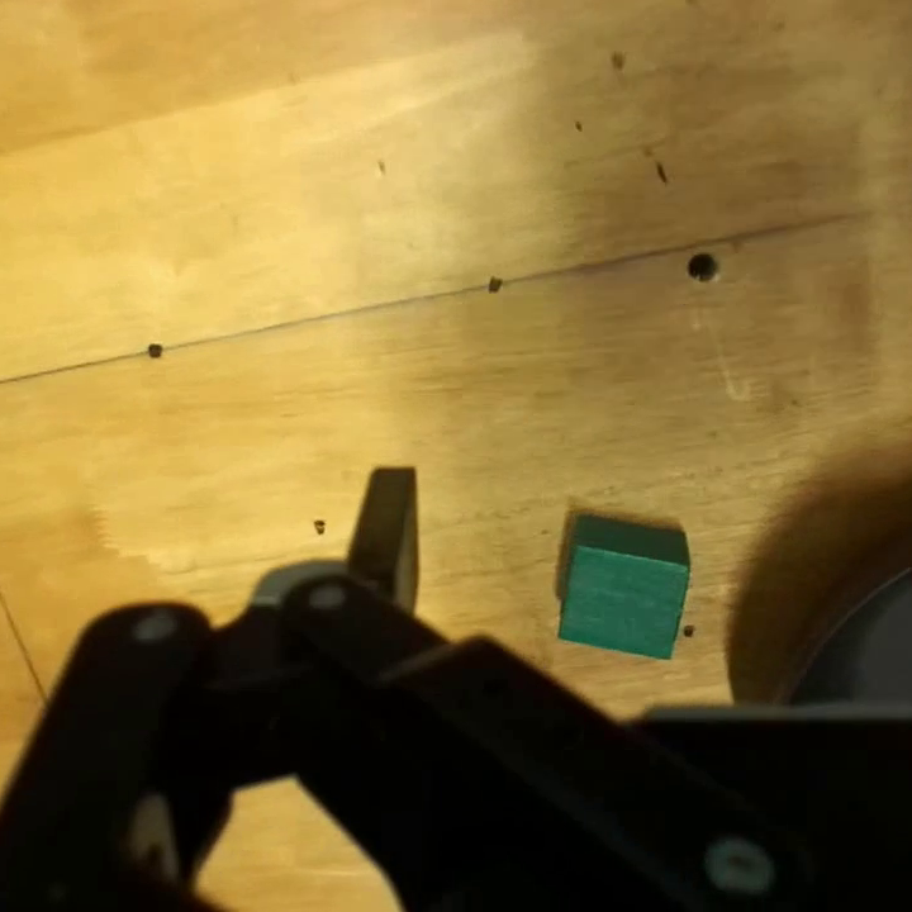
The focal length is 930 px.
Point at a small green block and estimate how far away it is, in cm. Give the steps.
Location: (630, 559)
Edges: (614, 649), (635, 523)
Size in the image = sqrt((635 - 614)^2 + (649 - 523)^2) = 128 px
True size ≈ 5.2 cm
Depth = focal length * true size / size in the image = 930 * 5.2 / 128 = 37.8 cm
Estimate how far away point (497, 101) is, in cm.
33.9
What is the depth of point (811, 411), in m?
0.36
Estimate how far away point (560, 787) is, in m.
0.08
